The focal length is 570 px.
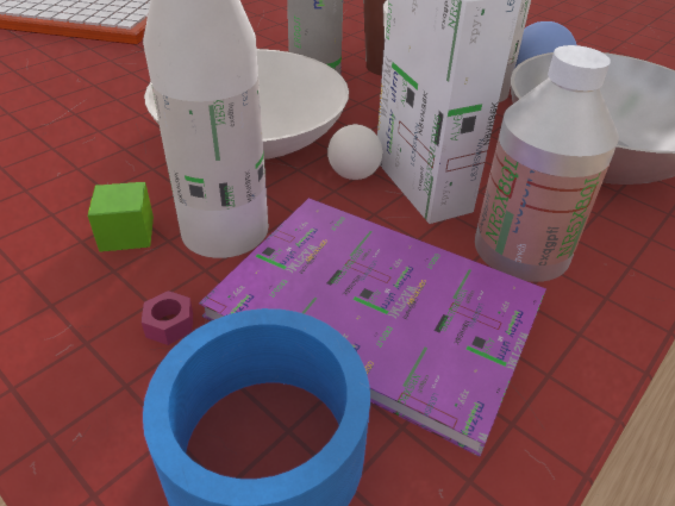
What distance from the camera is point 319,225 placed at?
0.390 m

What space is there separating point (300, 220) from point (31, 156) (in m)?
0.238

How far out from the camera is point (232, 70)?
0.300m

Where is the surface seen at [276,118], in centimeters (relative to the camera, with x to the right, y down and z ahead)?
(-5.5, -12.2, 51.1)

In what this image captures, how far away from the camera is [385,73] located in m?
0.415

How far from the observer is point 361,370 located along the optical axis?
0.261 meters

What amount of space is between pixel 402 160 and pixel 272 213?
106mm

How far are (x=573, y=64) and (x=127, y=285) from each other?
0.291 meters

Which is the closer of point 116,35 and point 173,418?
point 173,418

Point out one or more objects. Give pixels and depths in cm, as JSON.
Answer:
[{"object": "ball", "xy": [355, 151], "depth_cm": 42.1}, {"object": "keyboard", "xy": [16, 4], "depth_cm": 66.2}, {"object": "block", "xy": [120, 217], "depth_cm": 36.7}]

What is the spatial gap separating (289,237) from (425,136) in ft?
0.378

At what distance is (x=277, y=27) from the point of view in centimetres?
68.0

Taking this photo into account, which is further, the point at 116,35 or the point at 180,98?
the point at 116,35

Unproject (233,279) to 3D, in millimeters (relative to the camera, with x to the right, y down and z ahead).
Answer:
(-63, 16, 351)

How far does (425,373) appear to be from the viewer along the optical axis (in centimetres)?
30.4

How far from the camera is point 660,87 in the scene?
494mm

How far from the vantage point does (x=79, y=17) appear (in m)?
0.639
